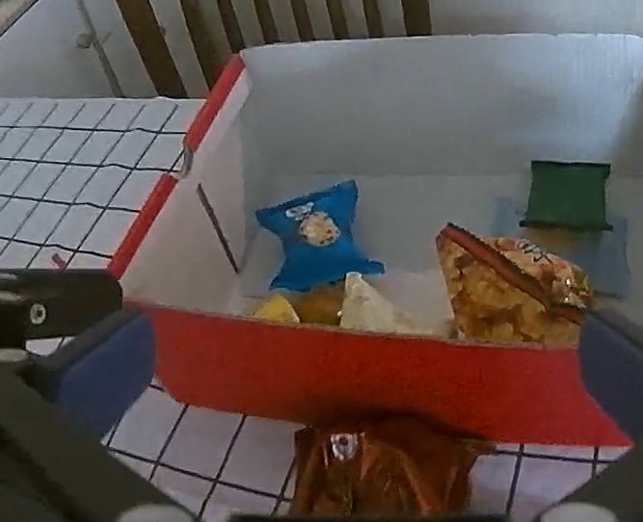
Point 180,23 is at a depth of 106.1 centimeters.
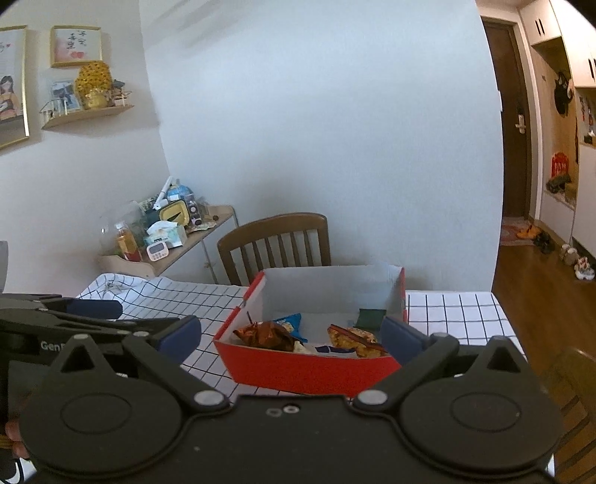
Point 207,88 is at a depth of 111.4 centimeters.
